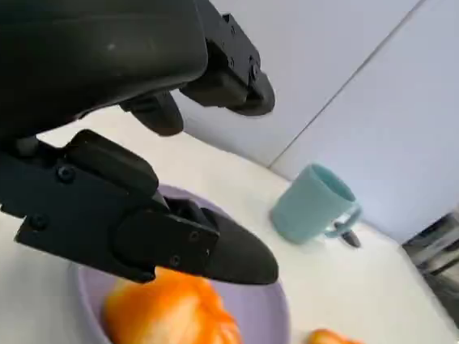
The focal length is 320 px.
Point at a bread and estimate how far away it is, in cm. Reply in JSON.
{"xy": [168, 316], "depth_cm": 20.3}
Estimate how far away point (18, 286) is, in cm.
21.8
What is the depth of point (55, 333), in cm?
20.7
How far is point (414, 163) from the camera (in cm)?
59.1
